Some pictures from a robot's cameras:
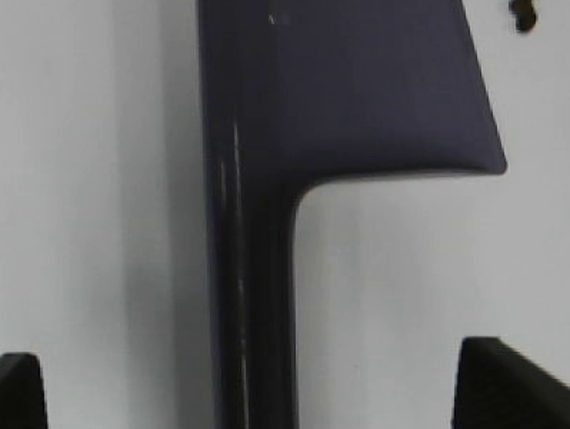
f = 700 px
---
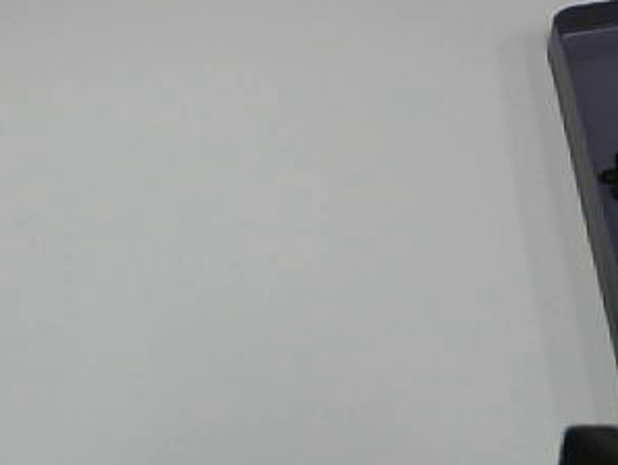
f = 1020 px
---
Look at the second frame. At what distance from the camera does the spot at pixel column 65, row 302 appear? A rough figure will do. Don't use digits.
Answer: seventeen inches
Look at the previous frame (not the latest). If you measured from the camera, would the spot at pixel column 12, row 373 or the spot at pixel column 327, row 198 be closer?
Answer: the spot at pixel column 12, row 373
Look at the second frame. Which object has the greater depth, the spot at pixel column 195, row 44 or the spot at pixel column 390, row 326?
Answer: the spot at pixel column 195, row 44
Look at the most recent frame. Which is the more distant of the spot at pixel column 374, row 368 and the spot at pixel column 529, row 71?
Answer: the spot at pixel column 529, row 71
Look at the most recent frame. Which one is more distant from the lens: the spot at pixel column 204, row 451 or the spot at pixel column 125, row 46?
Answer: the spot at pixel column 125, row 46
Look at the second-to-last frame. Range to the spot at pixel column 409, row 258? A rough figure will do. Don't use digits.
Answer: ten inches
